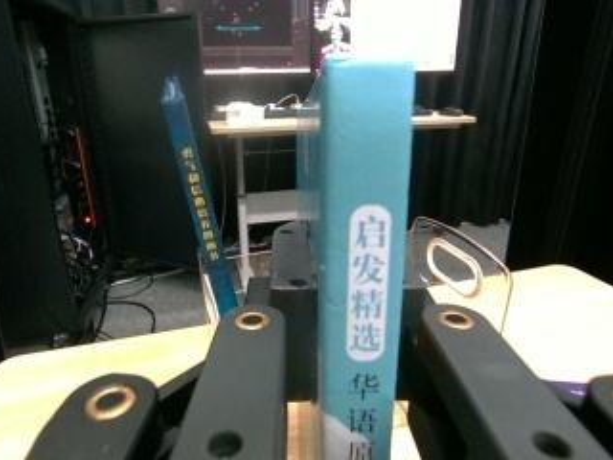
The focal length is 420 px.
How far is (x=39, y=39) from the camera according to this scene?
5.124ft

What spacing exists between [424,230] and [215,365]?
1.389 ft

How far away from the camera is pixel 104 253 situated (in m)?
1.855

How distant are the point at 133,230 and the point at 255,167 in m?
0.640

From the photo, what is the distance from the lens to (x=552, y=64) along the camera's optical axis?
4.286 feet

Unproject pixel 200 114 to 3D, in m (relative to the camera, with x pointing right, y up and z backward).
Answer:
(-0.394, 0.428, -1.518)

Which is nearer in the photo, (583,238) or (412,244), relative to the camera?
(412,244)

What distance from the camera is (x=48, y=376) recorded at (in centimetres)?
42.5

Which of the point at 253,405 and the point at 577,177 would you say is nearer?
the point at 253,405

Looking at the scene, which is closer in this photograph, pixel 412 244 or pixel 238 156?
pixel 412 244

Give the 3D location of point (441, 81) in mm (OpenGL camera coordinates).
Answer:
(714, 790, -2239)

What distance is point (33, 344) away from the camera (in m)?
1.421

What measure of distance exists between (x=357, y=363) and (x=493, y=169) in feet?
8.930

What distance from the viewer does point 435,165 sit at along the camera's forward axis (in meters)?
2.450

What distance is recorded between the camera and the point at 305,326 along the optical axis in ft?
0.266

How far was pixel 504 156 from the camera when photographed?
2.526m

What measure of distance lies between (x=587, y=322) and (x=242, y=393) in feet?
1.970
